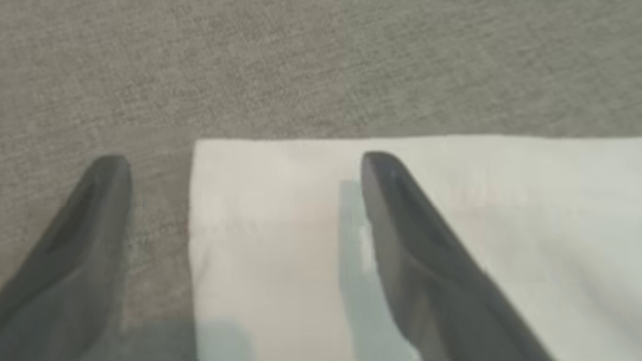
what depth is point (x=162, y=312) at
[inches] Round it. Roughly 4 inches.
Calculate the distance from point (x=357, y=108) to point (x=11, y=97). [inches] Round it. Roughly 3 inches.
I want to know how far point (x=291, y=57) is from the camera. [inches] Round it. Roughly 5 inches.
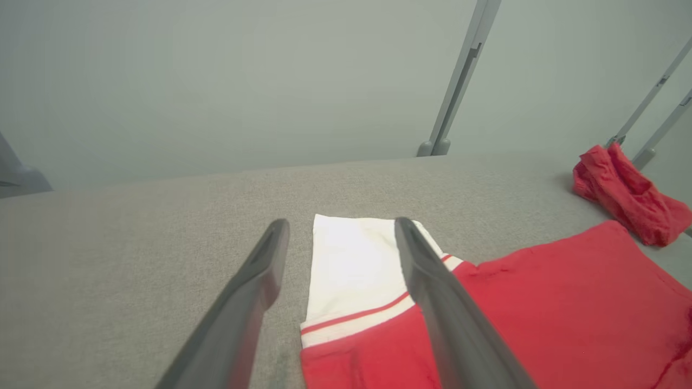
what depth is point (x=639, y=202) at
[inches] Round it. Roughly 13 inches.
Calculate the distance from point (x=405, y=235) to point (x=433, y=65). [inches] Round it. Roughly 26 inches.
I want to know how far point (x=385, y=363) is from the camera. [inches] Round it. Roughly 7 inches.
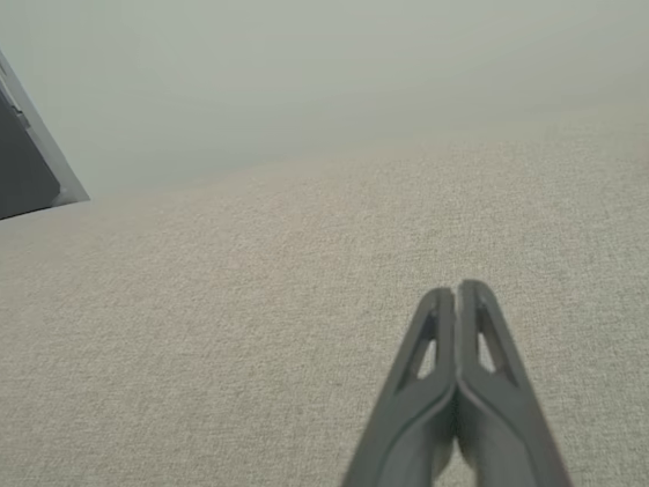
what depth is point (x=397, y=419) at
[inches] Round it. Roughly 3 inches.
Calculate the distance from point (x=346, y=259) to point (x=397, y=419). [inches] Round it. Roughly 11 inches.
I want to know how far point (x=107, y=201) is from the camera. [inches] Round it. Roughly 25 inches.
